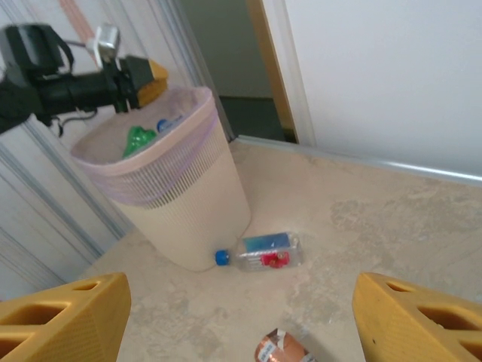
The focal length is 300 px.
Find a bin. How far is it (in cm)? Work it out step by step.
Location: (188, 204)
Edges: (128, 219), (224, 134)
Apparent size = √((224 − 128)² + (219 − 134)²) = 128 px
Actual size ≈ 23.6 cm
Depth = focal length × actual size / apparent size = 300 × 23.6 / 128 = 55.3 cm
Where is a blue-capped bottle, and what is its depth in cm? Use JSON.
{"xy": [260, 253], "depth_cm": 54.4}
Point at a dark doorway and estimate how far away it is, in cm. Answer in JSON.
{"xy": [226, 53], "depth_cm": 294.6}
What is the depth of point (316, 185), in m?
0.700
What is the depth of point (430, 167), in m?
0.647
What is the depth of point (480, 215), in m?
0.503
